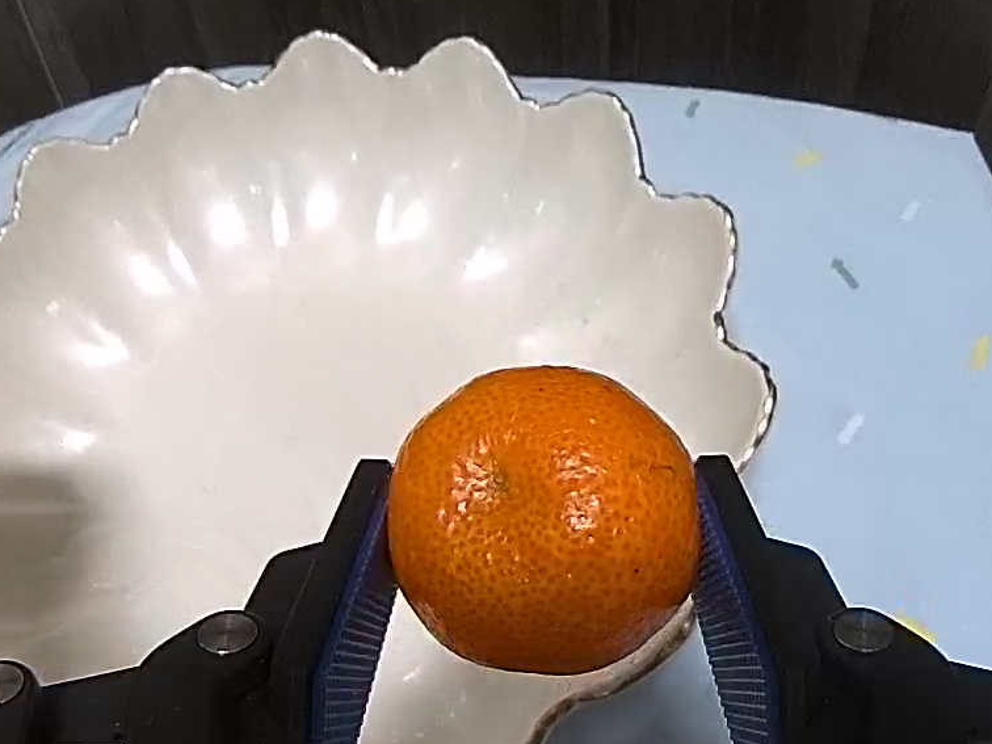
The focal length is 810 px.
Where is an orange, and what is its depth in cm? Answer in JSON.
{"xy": [539, 490], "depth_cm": 9.6}
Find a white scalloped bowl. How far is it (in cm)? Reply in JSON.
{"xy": [218, 306], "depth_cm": 30.1}
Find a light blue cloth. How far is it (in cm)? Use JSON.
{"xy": [933, 449], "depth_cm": 25.0}
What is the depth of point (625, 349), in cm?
26.2
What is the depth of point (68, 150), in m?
0.279
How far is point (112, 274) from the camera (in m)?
0.288
